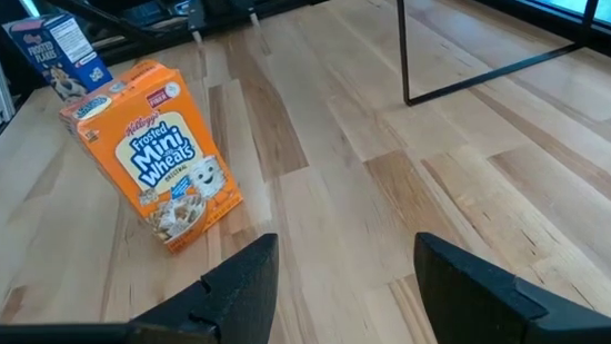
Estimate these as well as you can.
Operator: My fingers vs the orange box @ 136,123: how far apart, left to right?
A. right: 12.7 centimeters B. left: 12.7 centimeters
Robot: B.
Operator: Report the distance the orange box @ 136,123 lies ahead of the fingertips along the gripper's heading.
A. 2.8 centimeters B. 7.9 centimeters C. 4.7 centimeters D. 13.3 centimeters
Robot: D.
